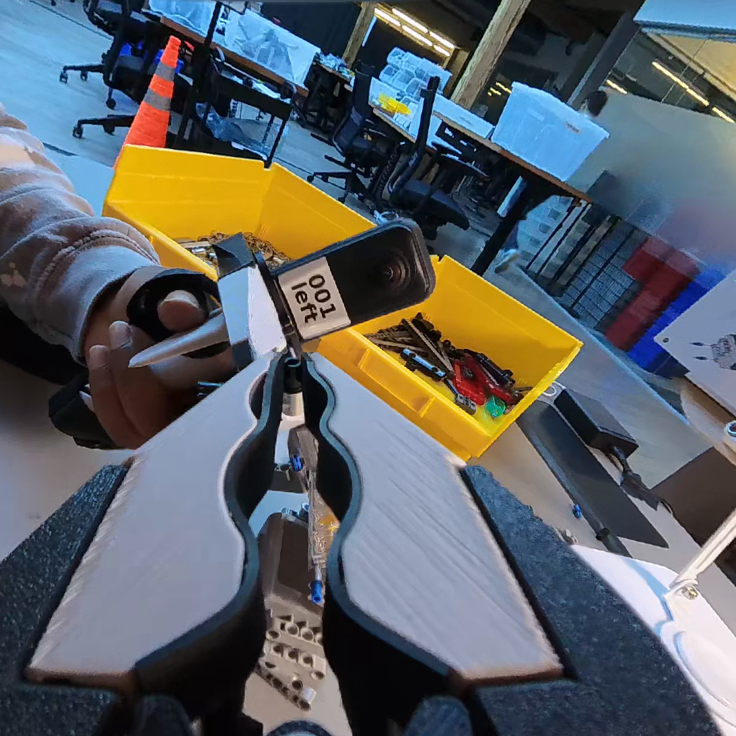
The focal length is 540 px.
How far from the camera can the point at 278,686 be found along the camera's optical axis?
249mm

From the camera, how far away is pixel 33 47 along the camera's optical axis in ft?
12.455

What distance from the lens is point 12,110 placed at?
2.768 metres

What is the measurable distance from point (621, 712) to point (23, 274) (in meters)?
0.365

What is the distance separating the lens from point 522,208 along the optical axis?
360.9cm

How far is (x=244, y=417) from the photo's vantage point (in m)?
0.106

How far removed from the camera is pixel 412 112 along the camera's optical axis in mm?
4616

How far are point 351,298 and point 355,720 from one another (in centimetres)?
21.4

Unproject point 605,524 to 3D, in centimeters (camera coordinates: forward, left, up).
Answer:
(57.7, -23.6, -16.4)

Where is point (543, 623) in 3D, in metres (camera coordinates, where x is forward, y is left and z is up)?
(0.070, -0.022, -0.033)

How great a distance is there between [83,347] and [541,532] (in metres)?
0.304

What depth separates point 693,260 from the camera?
4.760 m

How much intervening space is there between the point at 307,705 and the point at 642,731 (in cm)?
23.2

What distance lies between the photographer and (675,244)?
16.244 ft

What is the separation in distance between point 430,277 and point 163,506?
236 millimetres

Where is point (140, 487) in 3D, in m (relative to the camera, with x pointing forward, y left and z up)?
(0.085, 0.039, -0.020)

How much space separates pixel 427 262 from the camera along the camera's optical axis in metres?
0.294
